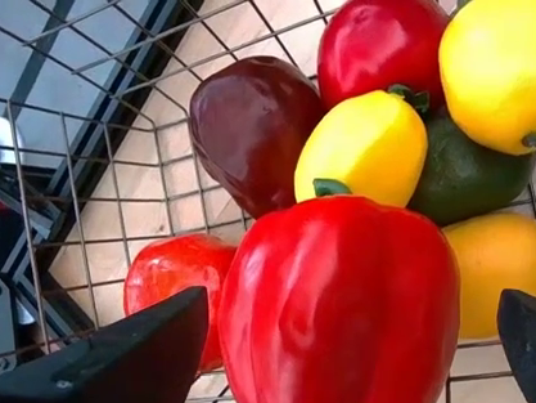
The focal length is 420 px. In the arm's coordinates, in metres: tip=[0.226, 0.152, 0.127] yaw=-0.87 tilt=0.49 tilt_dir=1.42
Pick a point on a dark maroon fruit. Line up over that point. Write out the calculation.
Dark maroon fruit: pixel (250, 129)
Going straight down, the gripper lands at: (355, 308)
Error right in the picture ≈ -0.067 m
Error up in the picture ≈ 0.070 m
Picture right, in the arm's axes = (cos(yaw), sin(yaw)) = (cos(-0.87), sin(-0.87)) = (0.645, -0.764)
Picture up, in the arm's axes = (-sin(yaw), cos(yaw)) = (0.764, 0.645)
Move = error right × picture right + error up × picture up = -0.067 × (0.645, -0.764) + 0.070 × (0.764, 0.645) = (0.010, 0.096) m
Target = tip + move = (0.226, 0.152) + (0.010, 0.096) = (0.236, 0.248) m
Length of the move = √(0.010² + 0.096²) = 0.097 m
Lined up to begin with (within 0.02 m)? 0.097 ≥ 0.02, so no
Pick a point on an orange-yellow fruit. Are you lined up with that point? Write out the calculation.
Orange-yellow fruit: pixel (507, 263)
Going straight down, the gripper lands at: (355, 308)
Error right in the picture ≈ 0.044 m
Error up in the picture ≈ 0.009 m
Picture right, in the arm's axes = (cos(yaw), sin(yaw)) = (cos(-0.87), sin(-0.87)) = (0.645, -0.764)
Picture up, in the arm's axes = (-sin(yaw), cos(yaw)) = (0.764, 0.645)
Move = error right × picture right + error up × picture up = 0.044 × (0.645, -0.764) + 0.009 × (0.764, 0.645) = (0.035, -0.028) m
Target = tip + move = (0.226, 0.152) + (0.035, -0.028) = (0.261, 0.124) m
Length of the move = √(0.035² + (-0.028)²) = 0.045 m
Lined up (within 0.02 m)? 0.045 ≥ 0.02, so no
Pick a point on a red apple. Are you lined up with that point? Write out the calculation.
Red apple: pixel (381, 46)
Going straight down, the gripper lands at: (355, 308)
Error right in the picture ≈ -0.006 m (measured parallel to the ground, though from here the point appears right of the landing spot)
Error up in the picture ≈ 0.100 m
Picture right, in the arm's axes = (cos(yaw), sin(yaw)) = (cos(-0.87), sin(-0.87)) = (0.645, -0.764)
Picture up, in the arm's axes = (-sin(yaw), cos(yaw)) = (0.764, 0.645)
Move = error right × picture right + error up × picture up = -0.006 × (0.645, -0.764) + 0.100 × (0.764, 0.645) = (0.073, 0.069) m
Target = tip + move = (0.226, 0.152) + (0.073, 0.069) = (0.299, 0.221) m
Length of the move = √(0.073² + 0.069²) = 0.100 m
Lined up (within 0.02 m)? 0.100 ≥ 0.02, so no
